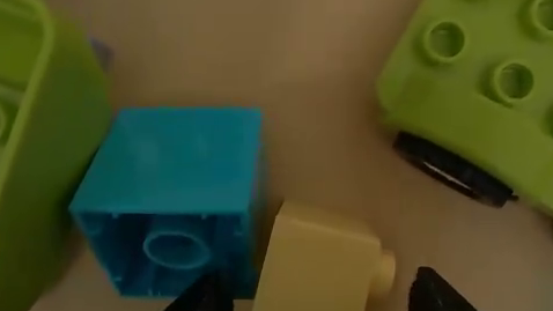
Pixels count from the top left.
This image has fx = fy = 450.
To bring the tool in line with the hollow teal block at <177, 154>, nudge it left.
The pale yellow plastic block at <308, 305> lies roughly 1.4 cm from the fingertips.
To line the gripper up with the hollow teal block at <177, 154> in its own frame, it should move 2.9 cm left and 2.8 cm up.
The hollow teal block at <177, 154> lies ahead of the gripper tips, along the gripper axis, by 1.0 cm.
